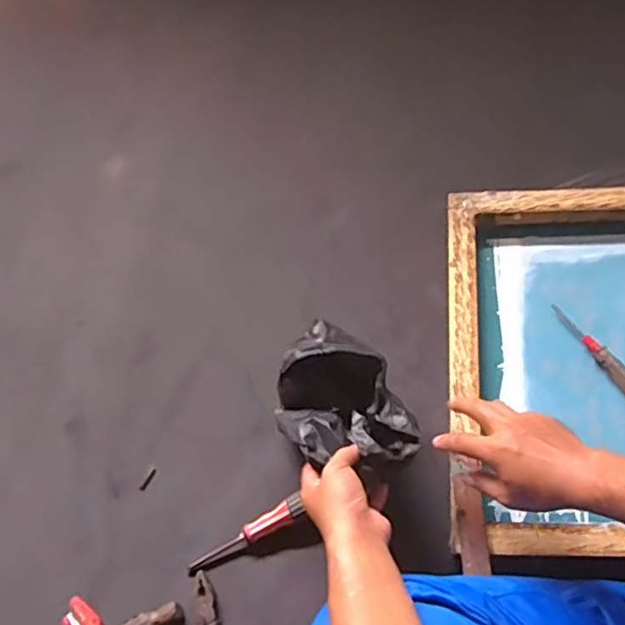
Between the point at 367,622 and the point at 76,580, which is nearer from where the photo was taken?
the point at 367,622

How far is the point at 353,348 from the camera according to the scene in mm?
674

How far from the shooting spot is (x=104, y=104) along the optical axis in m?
1.104

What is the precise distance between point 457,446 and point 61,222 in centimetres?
71.6

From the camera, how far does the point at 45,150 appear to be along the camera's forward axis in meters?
1.081

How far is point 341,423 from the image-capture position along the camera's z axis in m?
0.666

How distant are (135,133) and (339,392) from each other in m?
0.627

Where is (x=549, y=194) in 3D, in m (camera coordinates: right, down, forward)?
(0.318, -0.154, 0.798)

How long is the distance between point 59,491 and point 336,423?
0.385 metres

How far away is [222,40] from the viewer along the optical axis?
3.761 ft

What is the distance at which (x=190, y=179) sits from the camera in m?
1.051

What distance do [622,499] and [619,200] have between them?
0.458 metres

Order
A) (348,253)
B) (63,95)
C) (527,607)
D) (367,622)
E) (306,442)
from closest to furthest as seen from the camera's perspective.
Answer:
1. (367,622)
2. (527,607)
3. (306,442)
4. (348,253)
5. (63,95)

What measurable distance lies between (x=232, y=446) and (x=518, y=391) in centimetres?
36.1

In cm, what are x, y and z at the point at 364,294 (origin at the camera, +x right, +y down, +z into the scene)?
(7.6, -2.0, 83.6)

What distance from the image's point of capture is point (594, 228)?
789mm

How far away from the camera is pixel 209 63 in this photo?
1.138 metres

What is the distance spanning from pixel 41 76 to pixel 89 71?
7.7 cm

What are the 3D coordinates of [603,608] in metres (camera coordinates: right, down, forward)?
(0.273, 0.278, 0.531)

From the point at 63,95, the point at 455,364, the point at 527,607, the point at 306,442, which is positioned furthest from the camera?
the point at 63,95

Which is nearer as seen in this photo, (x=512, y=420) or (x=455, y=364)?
(x=512, y=420)

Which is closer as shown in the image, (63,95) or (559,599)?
(559,599)

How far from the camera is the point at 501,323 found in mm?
775
